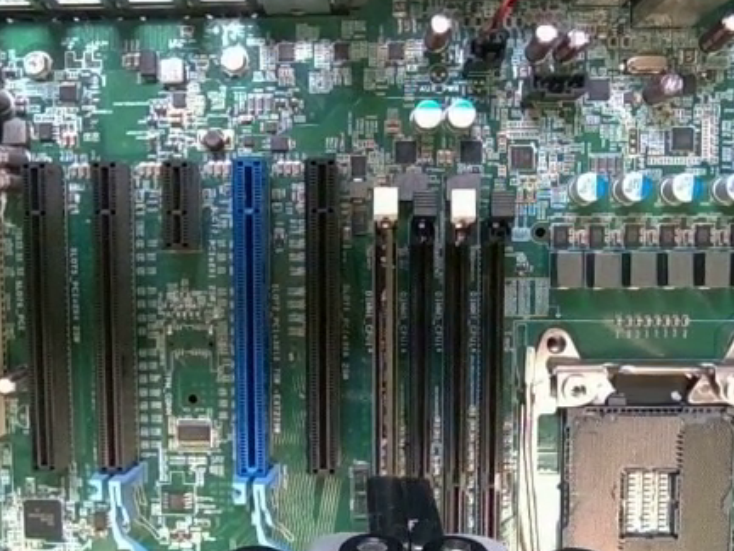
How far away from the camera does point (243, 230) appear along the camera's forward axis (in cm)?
18.8

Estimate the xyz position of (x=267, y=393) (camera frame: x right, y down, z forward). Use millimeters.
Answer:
(-29, 35, 194)

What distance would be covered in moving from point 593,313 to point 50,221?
16.0cm

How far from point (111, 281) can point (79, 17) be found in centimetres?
7.8

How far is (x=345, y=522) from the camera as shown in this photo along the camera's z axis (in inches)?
7.76

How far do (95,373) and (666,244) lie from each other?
170mm

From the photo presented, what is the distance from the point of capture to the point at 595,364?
0.194m

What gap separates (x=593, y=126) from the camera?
0.642ft

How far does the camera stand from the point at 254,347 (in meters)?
0.190

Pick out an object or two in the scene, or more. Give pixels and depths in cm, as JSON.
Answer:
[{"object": "CPU socket", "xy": [649, 477], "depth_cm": 19.5}]

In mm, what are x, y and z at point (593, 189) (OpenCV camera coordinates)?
(63, -24, 188)

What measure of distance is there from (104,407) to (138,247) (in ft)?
0.156

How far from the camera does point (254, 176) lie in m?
0.188

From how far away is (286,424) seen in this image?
19.8 centimetres

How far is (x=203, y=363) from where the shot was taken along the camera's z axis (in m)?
0.197
